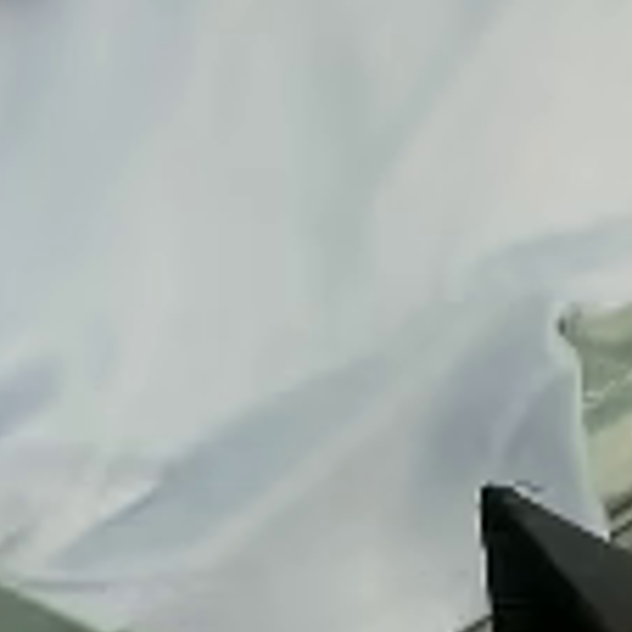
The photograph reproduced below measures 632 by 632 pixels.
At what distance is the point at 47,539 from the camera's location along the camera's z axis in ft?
0.937

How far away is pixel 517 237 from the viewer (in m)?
0.378

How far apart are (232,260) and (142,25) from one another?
0.062 meters

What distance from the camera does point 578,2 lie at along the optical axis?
0.351 m

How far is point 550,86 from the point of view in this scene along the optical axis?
0.358 metres

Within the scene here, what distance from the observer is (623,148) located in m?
0.402

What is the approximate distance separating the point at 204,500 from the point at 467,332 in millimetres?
99

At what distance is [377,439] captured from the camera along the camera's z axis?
36.8 cm

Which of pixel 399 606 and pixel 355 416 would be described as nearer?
pixel 355 416

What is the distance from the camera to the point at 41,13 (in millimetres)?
231

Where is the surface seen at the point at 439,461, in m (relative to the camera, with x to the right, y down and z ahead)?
(0.036, 0.043, 0.399)

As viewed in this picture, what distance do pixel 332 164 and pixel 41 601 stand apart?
0.383 ft

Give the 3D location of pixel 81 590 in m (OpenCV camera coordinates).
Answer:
(-0.053, 0.062, 0.301)

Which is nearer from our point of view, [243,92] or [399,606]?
[243,92]

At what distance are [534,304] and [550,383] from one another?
40 mm

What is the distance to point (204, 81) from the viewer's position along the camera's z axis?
0.870 ft

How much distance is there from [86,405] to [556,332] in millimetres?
188

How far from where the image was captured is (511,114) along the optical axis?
1.149ft

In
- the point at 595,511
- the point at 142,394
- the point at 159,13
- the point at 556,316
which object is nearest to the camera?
the point at 159,13

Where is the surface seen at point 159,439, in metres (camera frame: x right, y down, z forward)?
(-0.035, 0.028, 0.299)

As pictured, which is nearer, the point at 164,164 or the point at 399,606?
the point at 164,164

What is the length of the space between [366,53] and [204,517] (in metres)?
0.117

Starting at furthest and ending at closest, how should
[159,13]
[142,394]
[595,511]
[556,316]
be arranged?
[595,511], [556,316], [142,394], [159,13]
